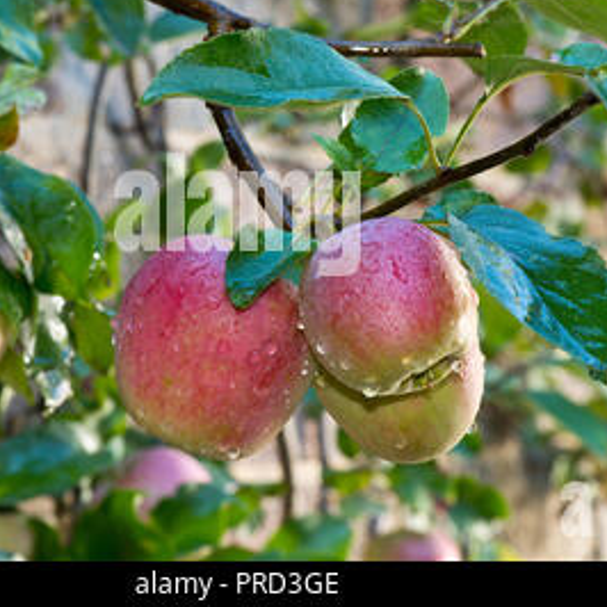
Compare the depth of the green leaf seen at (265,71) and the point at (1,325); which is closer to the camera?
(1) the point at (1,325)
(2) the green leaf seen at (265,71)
(2)
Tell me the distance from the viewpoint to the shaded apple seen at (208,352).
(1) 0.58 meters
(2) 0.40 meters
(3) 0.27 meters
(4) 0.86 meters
(1)
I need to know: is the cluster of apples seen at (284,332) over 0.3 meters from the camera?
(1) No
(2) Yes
(2)
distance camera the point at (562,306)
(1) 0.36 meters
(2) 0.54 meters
(2)
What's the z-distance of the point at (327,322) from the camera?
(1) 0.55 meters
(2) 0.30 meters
(1)
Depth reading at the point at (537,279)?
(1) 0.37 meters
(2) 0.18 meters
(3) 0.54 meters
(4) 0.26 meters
(3)
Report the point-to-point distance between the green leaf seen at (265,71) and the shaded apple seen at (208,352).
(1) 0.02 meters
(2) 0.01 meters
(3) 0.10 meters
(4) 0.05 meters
(3)
